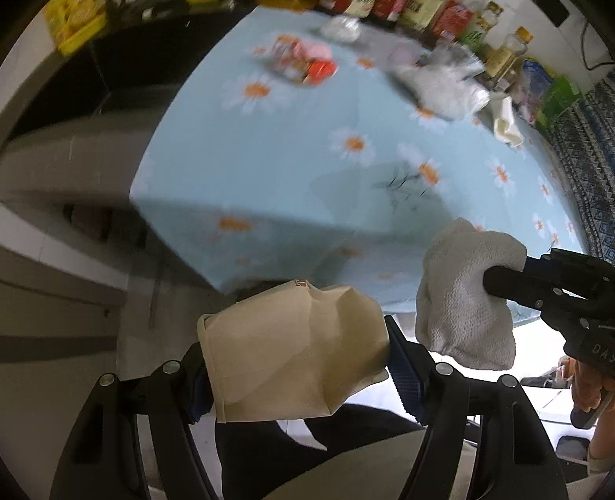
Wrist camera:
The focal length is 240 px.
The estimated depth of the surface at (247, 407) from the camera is 7 centimetres.
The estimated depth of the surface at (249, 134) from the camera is 17 centimetres.
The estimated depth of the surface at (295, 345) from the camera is 9 centimetres.
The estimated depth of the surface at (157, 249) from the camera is 35 centimetres.
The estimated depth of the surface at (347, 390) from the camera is 9 centimetres.
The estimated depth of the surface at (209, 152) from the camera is 16 centimetres.
